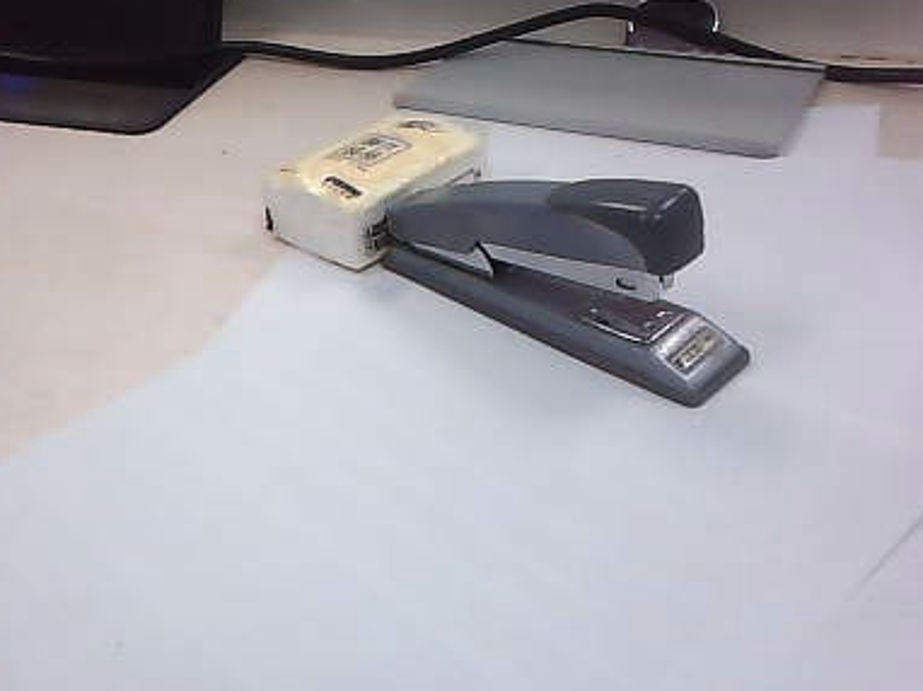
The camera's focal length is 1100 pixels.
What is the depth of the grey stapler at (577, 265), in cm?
36.0
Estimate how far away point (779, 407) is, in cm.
33.2
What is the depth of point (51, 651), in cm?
28.2
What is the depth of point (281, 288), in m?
0.42
